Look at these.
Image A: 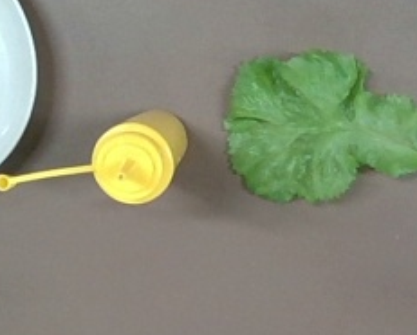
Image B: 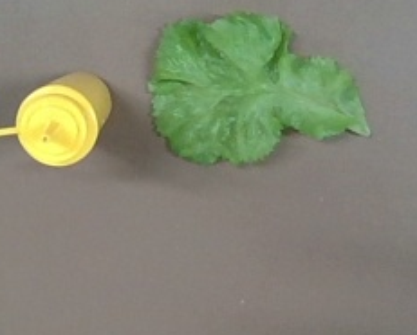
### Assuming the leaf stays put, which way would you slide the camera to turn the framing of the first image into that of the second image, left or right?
right

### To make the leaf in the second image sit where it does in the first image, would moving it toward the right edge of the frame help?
yes

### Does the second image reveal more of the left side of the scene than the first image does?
no

